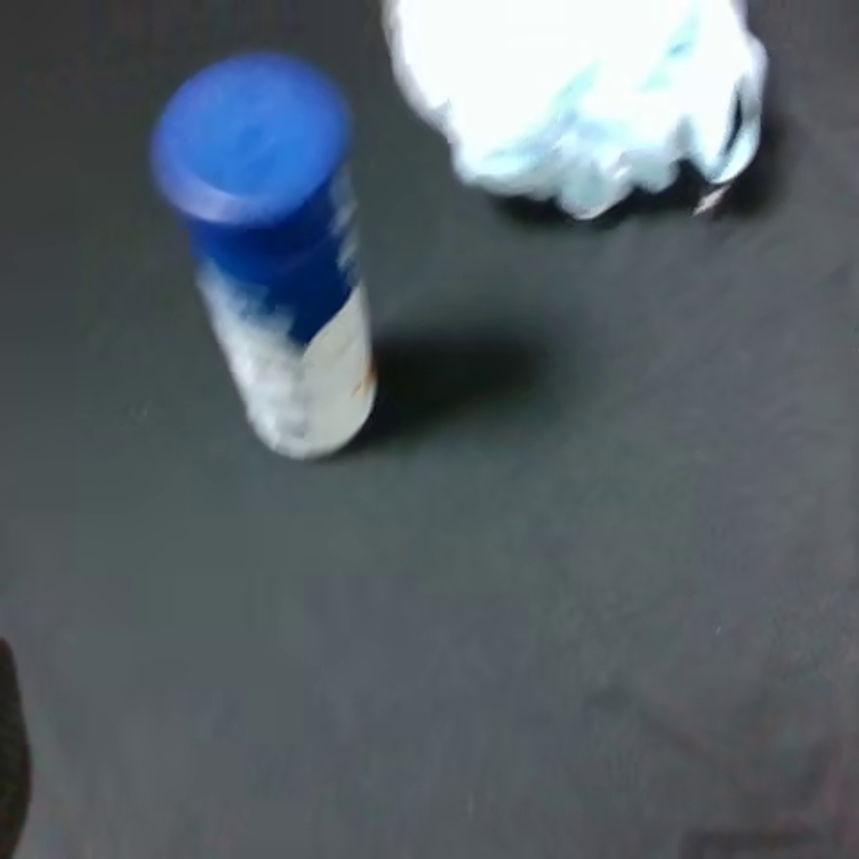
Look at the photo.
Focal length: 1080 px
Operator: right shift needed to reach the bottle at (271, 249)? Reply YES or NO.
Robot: NO
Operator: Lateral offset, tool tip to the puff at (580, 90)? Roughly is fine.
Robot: 56 millimeters right
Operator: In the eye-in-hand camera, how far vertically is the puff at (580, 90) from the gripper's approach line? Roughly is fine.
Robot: 34 millimeters up
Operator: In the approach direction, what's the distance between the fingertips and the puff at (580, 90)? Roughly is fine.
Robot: 327 millimeters
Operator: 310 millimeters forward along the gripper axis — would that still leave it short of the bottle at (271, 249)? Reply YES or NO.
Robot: NO
